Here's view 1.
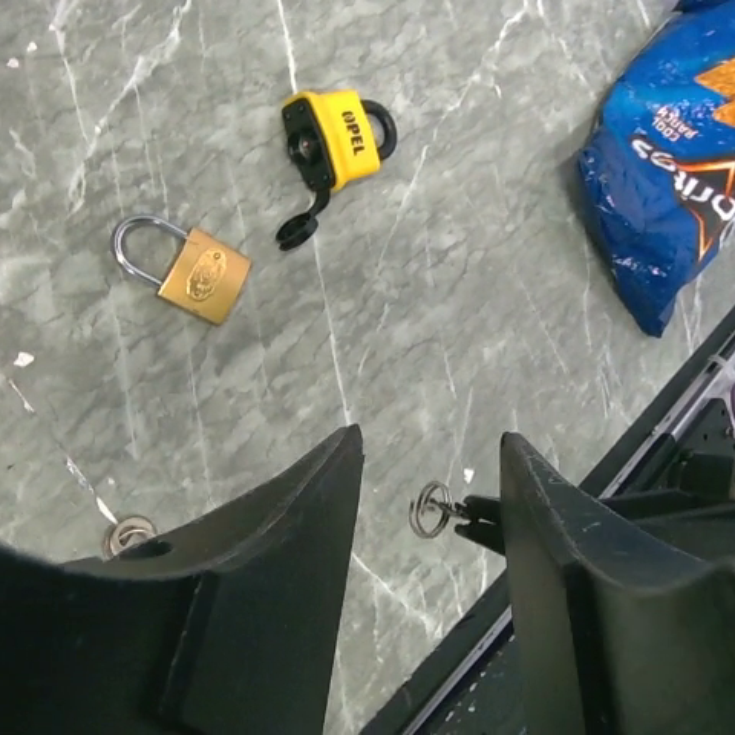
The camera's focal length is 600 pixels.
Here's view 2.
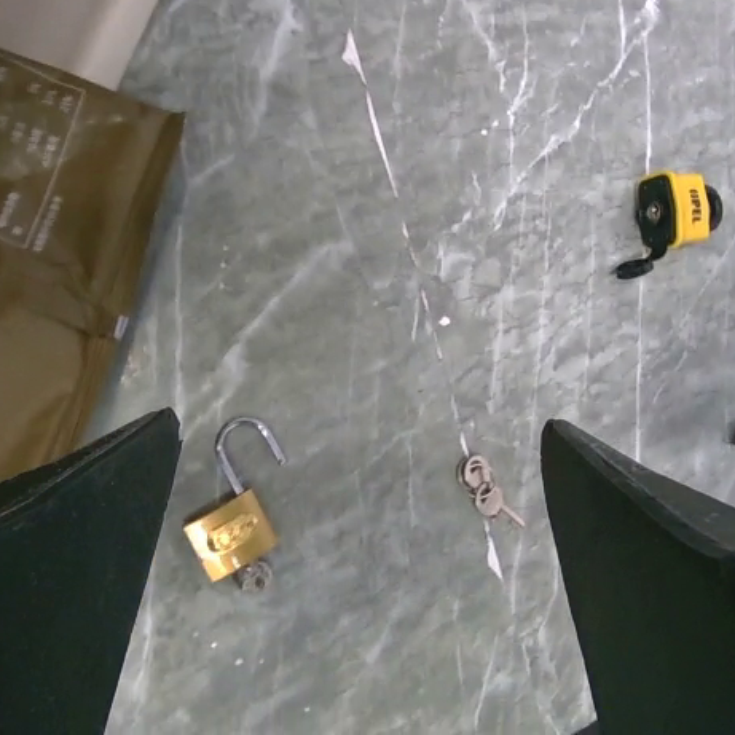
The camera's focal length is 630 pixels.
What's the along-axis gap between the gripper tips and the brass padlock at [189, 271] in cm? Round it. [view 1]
13cm
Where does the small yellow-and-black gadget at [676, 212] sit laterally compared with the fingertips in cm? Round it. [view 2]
19cm right
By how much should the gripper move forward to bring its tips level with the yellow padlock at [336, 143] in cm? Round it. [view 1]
20cm
